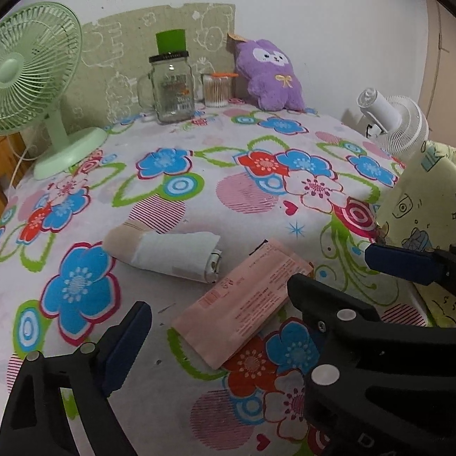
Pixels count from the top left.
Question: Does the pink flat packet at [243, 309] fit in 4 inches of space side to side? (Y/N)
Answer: Y

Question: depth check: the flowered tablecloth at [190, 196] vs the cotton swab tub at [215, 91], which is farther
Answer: The cotton swab tub

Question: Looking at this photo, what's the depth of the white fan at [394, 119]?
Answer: 46.4 centimetres

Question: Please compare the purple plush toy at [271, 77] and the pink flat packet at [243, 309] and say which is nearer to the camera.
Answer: The pink flat packet

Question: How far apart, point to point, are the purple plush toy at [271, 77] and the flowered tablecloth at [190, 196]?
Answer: 36.3 centimetres

